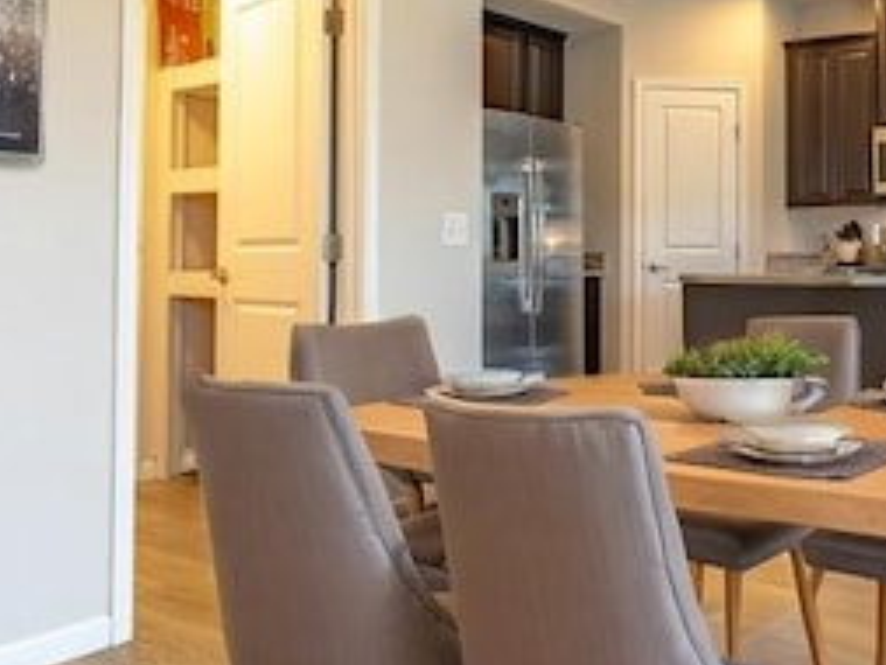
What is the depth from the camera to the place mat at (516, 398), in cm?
225.4
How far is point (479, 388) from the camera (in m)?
2.195
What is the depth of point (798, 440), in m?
1.591
